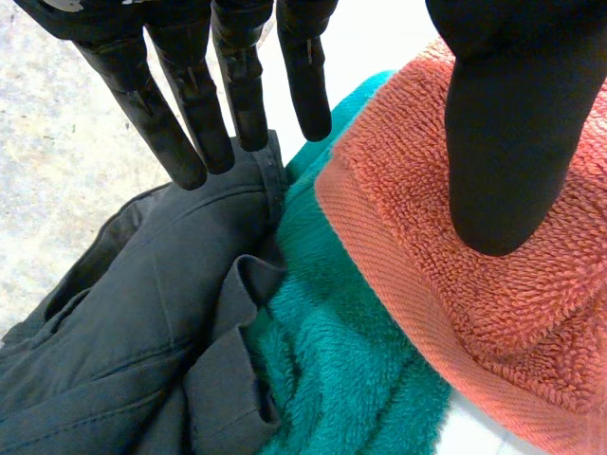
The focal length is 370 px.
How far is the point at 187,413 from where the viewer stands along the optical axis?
0.141m

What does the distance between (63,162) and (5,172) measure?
0.064 metres

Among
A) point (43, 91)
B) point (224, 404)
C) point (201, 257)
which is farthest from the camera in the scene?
point (43, 91)

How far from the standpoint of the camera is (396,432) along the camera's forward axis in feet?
0.378

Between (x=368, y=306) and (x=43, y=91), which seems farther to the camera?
(x=43, y=91)

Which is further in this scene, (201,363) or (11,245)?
(11,245)

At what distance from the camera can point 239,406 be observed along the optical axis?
127mm

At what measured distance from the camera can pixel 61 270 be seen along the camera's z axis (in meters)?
0.526

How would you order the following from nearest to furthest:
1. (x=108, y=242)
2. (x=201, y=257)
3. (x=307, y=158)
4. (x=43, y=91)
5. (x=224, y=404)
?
(x=224, y=404), (x=201, y=257), (x=307, y=158), (x=108, y=242), (x=43, y=91)

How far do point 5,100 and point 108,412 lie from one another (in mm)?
490

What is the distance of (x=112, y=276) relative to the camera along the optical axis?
0.173 metres

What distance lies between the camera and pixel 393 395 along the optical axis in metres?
0.121

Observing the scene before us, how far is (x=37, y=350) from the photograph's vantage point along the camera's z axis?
0.512ft

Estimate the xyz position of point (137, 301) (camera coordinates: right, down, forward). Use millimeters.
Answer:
(-68, 29, 151)

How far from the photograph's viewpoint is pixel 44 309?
0.837 ft

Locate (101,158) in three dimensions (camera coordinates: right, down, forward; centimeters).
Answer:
(-28.4, -10.1, 51.7)

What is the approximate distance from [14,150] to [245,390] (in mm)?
508

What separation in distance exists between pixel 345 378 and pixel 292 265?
0.196ft

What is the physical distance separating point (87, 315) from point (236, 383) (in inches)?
3.03

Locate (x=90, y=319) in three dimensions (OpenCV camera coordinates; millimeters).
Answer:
(-89, 37, 154)

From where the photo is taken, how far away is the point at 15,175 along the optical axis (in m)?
0.472

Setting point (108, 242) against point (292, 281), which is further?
point (108, 242)

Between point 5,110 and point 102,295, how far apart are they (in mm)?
436
